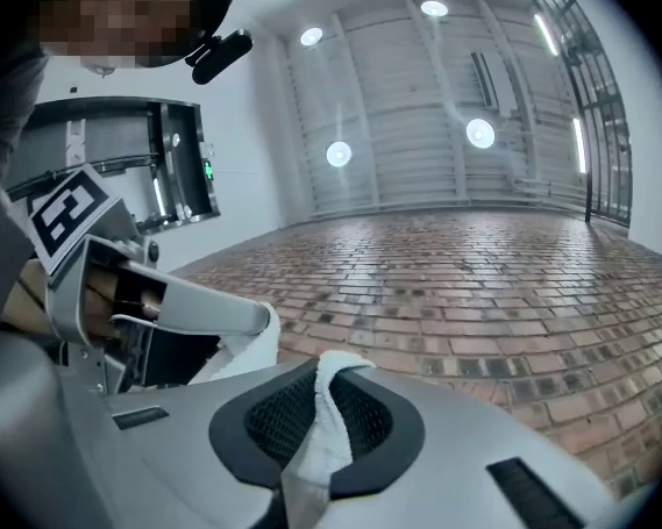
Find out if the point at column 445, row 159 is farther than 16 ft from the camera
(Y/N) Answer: N
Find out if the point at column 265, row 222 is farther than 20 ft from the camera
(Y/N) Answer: N
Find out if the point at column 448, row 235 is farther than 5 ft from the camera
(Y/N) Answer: N
